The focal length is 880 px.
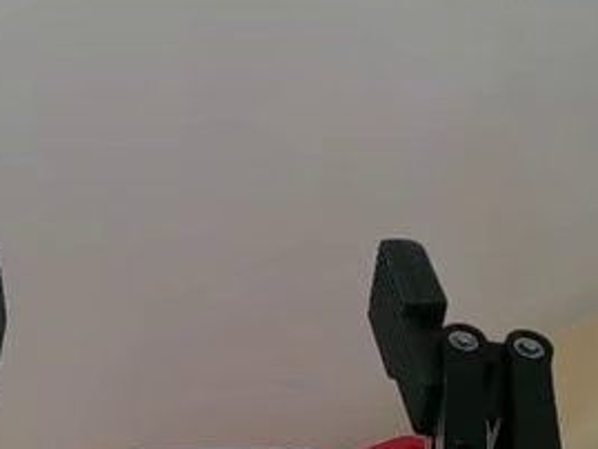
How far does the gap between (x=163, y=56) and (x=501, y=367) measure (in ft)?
1.026

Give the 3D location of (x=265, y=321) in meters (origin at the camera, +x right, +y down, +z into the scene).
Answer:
(-0.020, 0.056, 0.515)

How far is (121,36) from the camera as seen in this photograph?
41.4cm

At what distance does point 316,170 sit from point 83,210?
0.152 m

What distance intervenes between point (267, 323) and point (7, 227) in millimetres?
176

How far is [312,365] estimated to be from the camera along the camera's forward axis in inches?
21.51

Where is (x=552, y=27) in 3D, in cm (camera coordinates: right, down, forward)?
(17.4, -13.7, 62.5)

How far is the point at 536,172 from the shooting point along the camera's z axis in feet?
2.154

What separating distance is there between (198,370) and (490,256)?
25.3 cm

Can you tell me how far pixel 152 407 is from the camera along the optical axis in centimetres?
47.1

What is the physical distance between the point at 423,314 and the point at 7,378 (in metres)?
0.298

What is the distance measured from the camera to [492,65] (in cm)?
59.7

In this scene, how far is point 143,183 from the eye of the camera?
0.441 m

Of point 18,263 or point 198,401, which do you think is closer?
point 18,263

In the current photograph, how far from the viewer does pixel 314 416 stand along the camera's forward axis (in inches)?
21.87

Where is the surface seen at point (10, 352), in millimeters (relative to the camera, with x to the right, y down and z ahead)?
(-138, 61, 410)

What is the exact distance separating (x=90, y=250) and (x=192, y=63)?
109 millimetres

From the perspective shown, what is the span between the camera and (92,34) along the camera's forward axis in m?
0.404

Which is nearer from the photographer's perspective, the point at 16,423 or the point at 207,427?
the point at 16,423

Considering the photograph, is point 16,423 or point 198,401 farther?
point 198,401

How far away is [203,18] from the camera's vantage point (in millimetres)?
442
